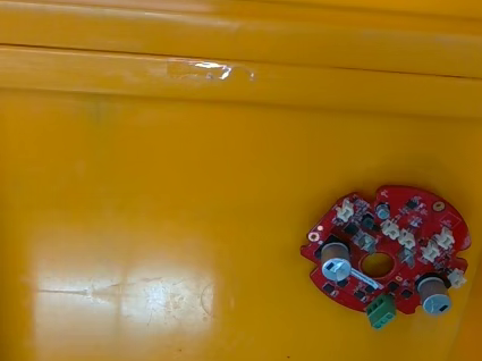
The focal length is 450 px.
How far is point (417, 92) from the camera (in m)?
0.163
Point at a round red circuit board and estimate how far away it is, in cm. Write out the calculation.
Location: (416, 233)
Opposite edges: (305, 245), (456, 252)
Size in pixels = √((456 − 305)² + (252 − 245)²) = 151 px
Physical size ≈ 8.4 cm
Distance from the camera = focal length × physical size / size in pixels = 450 × 8.4 / 151 = 25.0 cm
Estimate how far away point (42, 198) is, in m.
0.242
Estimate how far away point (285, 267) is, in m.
0.264
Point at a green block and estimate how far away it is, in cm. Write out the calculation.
Location: (379, 313)
Opposite edges: (370, 320), (394, 301)
Size in pixels = √((394 − 370)² + (320 − 301)²) = 31 px
Physical size ≈ 1.8 cm
Distance from the camera = focal length × physical size / size in pixels = 450 × 1.8 / 31 = 26.1 cm
